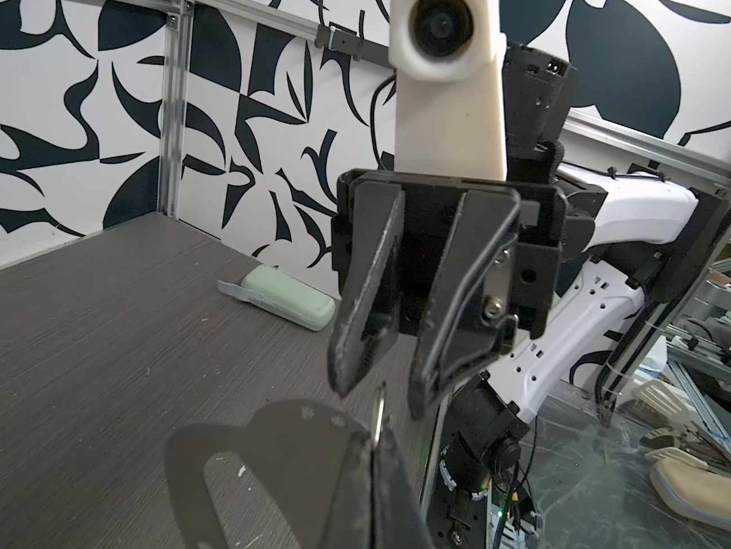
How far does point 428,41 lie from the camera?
0.420ft

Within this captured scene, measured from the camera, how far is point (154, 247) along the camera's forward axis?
30.26 inches

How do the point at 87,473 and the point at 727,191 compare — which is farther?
the point at 727,191

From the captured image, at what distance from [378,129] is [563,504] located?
629 millimetres

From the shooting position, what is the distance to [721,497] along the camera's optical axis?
1.911 ft

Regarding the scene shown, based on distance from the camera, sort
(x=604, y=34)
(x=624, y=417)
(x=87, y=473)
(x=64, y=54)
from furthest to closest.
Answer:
(x=624, y=417) > (x=64, y=54) > (x=604, y=34) > (x=87, y=473)

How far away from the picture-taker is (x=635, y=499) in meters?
0.592

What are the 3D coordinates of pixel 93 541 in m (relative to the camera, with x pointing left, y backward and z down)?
(0.254, -0.381, 0.230)

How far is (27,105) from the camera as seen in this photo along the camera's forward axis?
0.578 meters

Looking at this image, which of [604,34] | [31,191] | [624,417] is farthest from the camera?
[624,417]

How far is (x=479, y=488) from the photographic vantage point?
51.0 cm

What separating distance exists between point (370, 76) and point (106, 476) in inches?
25.88

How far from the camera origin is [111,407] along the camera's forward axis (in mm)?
484

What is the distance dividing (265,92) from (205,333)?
0.458 m

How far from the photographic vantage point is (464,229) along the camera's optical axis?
0.426 feet

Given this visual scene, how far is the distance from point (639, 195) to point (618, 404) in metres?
0.575

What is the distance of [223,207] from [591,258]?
2.506 ft

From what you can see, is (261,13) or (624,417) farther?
(624,417)

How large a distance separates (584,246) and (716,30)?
1.740 ft

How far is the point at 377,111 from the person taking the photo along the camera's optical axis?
692 mm

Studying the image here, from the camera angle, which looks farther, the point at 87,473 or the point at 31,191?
the point at 31,191

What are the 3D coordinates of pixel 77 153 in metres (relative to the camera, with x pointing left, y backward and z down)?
(0.525, -0.684, -0.208)

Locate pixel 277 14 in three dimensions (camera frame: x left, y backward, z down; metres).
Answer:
(0.161, -0.660, -0.447)
